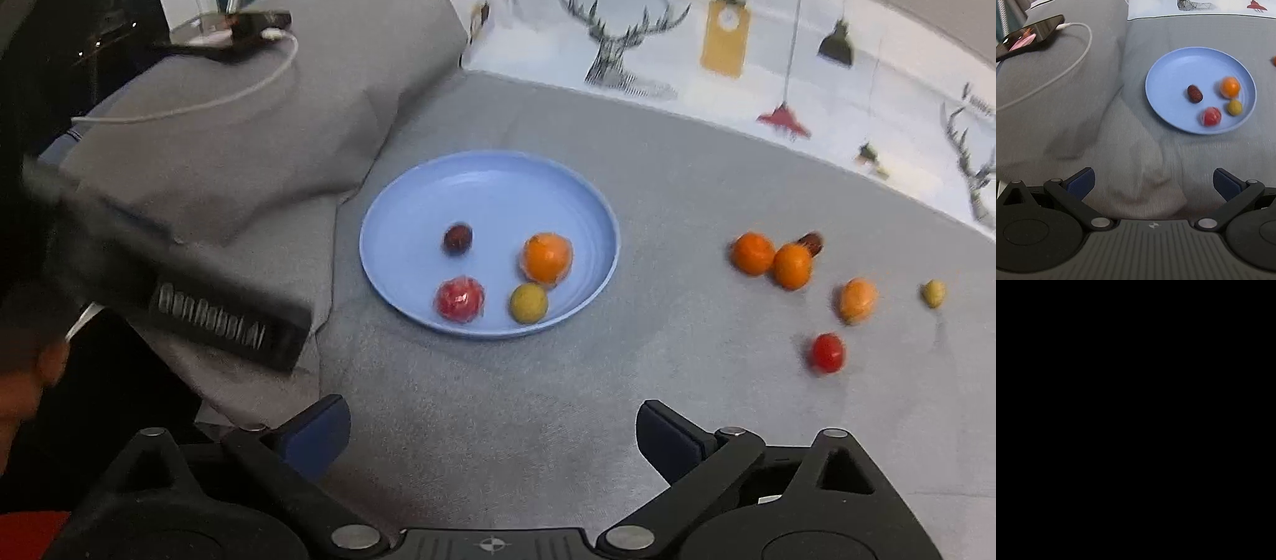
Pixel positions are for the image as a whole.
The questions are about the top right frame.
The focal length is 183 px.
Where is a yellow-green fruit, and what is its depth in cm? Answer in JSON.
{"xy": [1235, 107], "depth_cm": 27.4}
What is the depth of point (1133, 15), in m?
0.474
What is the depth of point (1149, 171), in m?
0.226
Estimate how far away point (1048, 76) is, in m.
0.192
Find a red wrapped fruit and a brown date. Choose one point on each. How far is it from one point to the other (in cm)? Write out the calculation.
Red wrapped fruit: pixel (1210, 116), depth: about 26.5 cm
Brown date: pixel (1194, 93), depth: about 29.1 cm
Gap across the image: about 4.2 cm
Depth gap = 29.1 - 26.5 = 2.6 cm
Total distance = sqrt(gap across the image^2 + depth gap^2) = sqrt(4.2^2 + 2.6^2) = 4.9 cm
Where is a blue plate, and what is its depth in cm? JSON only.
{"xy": [1173, 66], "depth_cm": 34.3}
